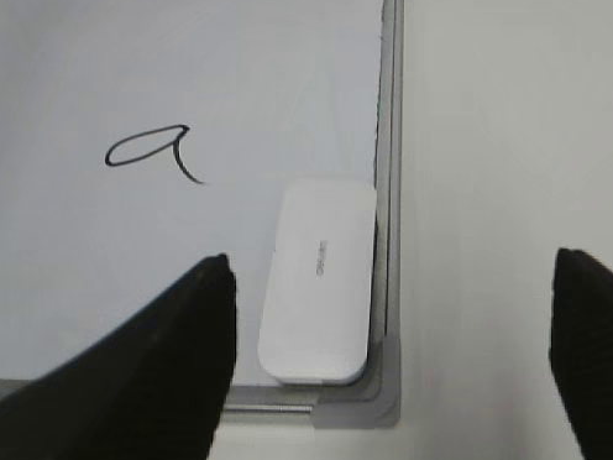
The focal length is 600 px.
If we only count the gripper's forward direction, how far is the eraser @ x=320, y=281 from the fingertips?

approx. 194 mm

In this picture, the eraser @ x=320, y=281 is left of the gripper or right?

left

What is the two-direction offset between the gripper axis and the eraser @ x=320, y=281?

left by 38 mm and down by 132 mm

